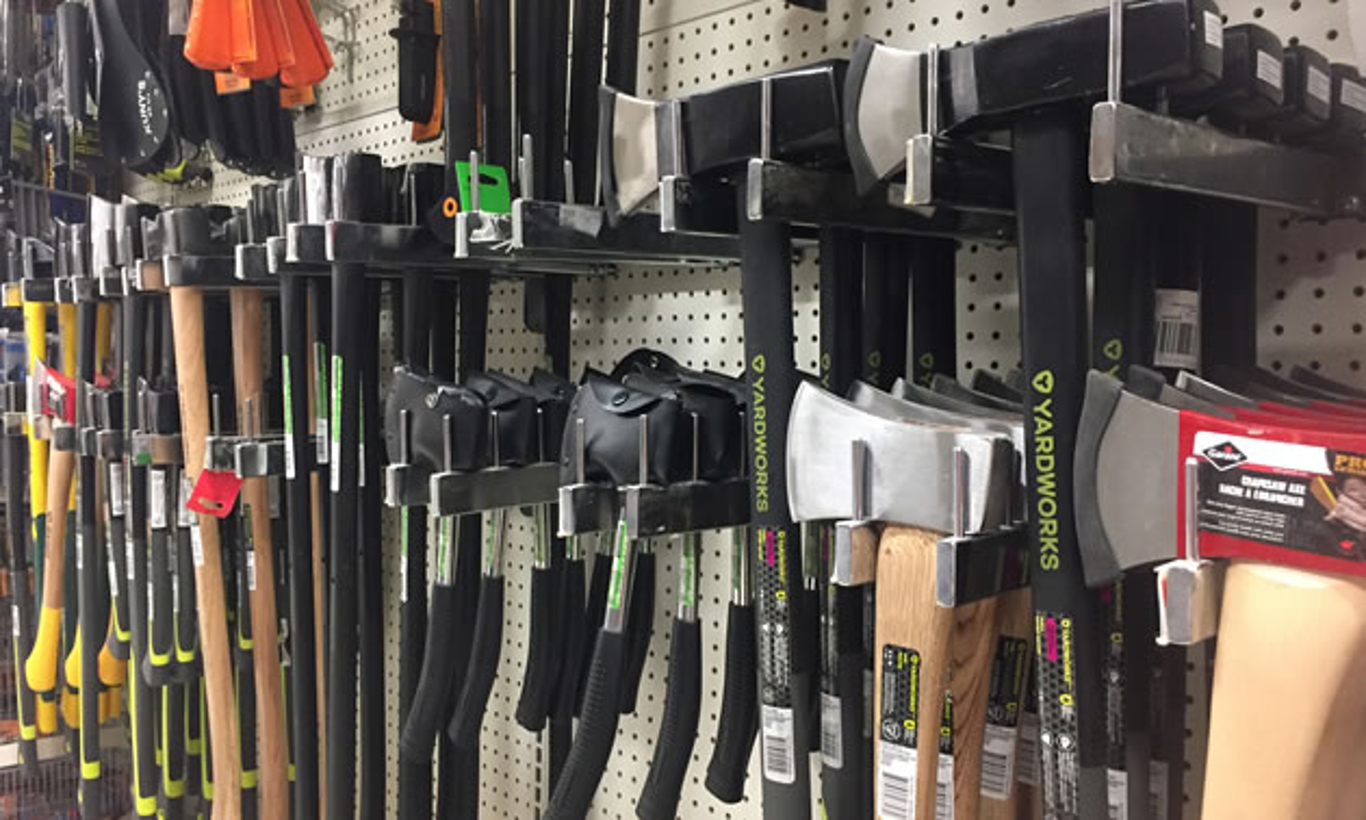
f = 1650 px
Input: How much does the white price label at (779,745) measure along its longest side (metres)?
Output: 0.062 metres
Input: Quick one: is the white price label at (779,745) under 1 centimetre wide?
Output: nope
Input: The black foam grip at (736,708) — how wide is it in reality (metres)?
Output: 0.033 metres
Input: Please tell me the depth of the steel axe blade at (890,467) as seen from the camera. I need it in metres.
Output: 1.251 metres
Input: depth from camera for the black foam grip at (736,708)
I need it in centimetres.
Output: 156.1 centimetres
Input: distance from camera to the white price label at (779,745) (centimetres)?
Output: 138.2 centimetres
